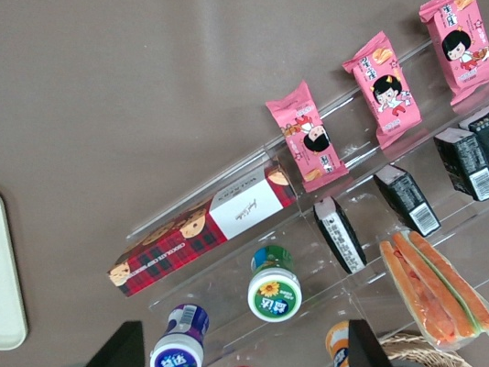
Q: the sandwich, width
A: ~5.4 centimeters
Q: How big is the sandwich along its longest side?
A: ~12.0 centimeters
